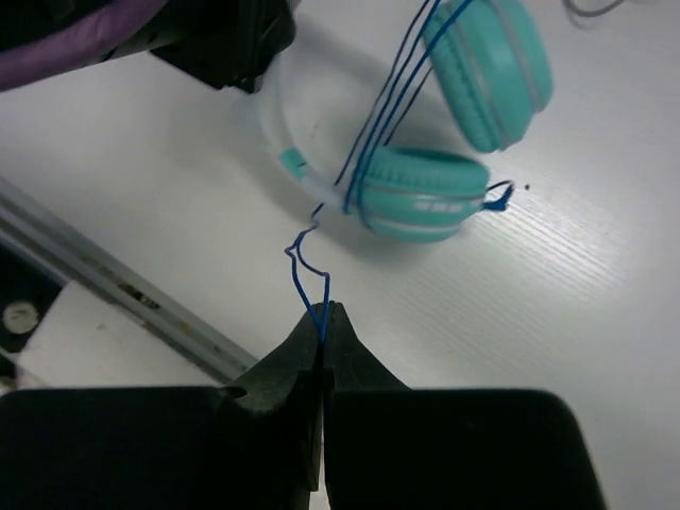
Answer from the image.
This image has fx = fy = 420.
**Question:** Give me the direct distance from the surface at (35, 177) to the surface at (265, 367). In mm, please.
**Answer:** ~401 mm.

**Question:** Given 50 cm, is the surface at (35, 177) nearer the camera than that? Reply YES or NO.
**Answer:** YES.

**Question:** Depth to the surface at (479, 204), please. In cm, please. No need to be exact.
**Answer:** ~26 cm.

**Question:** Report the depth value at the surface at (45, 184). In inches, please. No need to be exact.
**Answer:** ~15 in.

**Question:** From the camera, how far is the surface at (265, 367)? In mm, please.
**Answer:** ~90 mm.

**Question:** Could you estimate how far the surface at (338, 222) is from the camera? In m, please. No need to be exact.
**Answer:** ~0.35 m.

